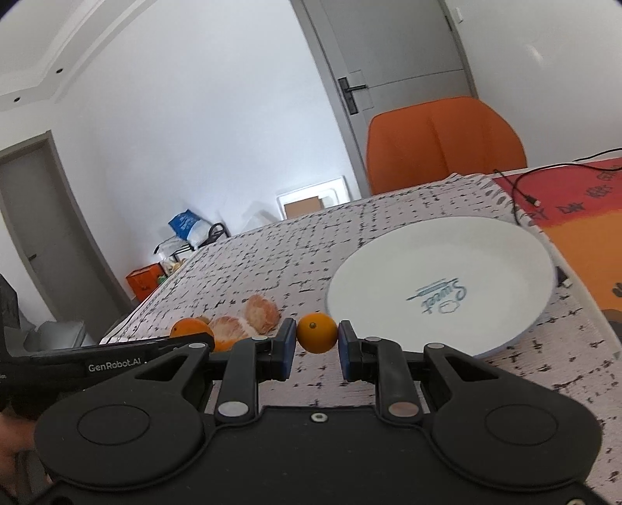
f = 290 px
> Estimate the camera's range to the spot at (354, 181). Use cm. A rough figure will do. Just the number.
177
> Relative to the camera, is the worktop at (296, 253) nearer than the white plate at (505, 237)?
No.
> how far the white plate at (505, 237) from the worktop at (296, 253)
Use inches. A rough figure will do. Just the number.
12
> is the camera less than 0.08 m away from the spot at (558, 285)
No.
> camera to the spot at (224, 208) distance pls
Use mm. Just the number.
2017
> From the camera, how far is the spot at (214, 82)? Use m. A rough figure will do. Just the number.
1.57
